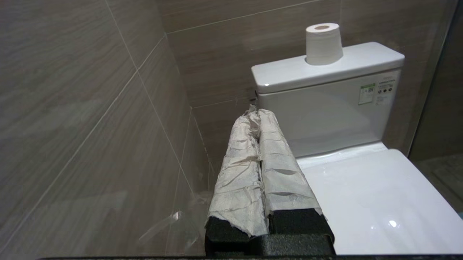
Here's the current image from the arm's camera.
Q1. open gripper how much for the paper roll? A rough figure will do. Tell me briefly.
A1. Around 10 cm, I'd say.

Q2. what depth is the tank at
A rough figure will do. Tell me briefly.
A2. 72 cm.

